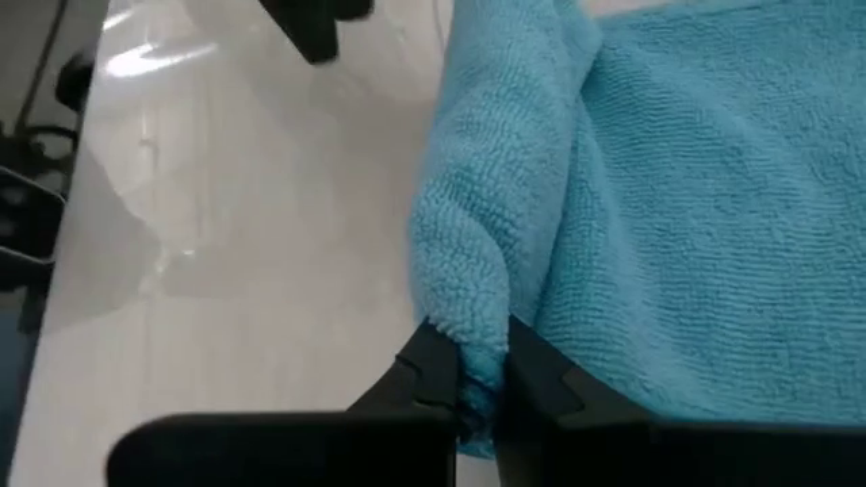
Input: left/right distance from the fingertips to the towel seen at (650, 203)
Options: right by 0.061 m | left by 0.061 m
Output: right by 0.061 m
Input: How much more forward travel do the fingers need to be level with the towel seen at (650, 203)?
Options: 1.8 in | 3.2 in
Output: 1.8 in
